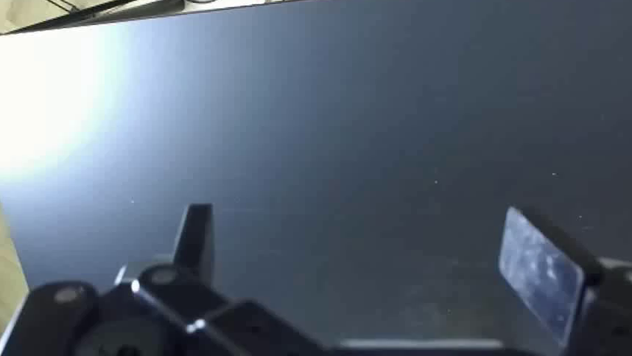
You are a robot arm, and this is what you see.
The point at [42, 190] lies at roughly 68.4 cm from the camera.
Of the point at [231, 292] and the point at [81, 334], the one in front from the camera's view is the point at [81, 334].
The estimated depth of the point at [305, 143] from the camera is 62.2 cm.
